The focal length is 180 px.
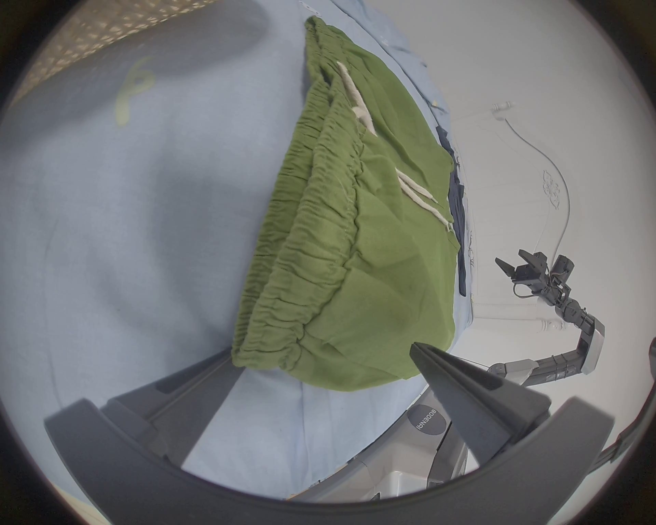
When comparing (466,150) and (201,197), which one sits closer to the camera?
(201,197)

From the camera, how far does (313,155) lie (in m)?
0.087

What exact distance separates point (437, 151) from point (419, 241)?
11.68 inches

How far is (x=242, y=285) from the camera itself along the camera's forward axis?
0.081m

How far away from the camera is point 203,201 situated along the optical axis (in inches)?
2.70

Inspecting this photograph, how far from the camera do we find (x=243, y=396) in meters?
0.071

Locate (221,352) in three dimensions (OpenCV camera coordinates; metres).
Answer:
(-0.051, 0.043, 0.071)

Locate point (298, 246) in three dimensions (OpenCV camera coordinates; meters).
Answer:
(-0.013, -0.007, 0.075)

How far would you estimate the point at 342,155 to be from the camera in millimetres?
88

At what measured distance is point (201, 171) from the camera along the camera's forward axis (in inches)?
2.64

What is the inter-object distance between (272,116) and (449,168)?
1.620 feet

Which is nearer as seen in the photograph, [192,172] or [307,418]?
[192,172]

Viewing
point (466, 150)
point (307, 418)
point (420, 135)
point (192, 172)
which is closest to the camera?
point (192, 172)

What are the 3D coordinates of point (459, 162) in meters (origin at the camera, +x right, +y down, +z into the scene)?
(0.851, -0.648, 0.885)

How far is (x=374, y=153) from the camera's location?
0.367 ft

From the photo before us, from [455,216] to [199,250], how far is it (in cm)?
63.7

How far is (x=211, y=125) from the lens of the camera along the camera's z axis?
0.068m

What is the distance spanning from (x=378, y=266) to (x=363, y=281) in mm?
14

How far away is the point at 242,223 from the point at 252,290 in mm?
34

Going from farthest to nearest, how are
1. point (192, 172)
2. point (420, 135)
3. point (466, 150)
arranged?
point (466, 150), point (420, 135), point (192, 172)

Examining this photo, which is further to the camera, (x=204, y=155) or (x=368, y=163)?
(x=368, y=163)

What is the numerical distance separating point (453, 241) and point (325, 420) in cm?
46.5

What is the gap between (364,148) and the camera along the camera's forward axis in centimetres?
10.3
